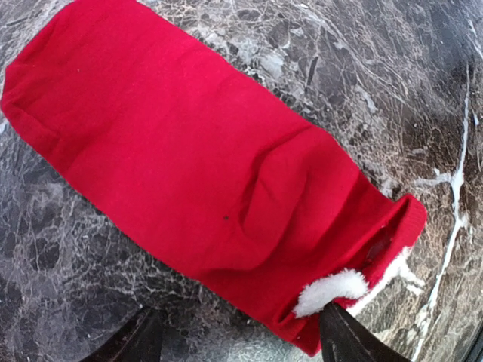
Prompt: How close are the fingertips to the bright red fabric sock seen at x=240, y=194, distance-wise (metres)? Just the number.
Response: 0.048

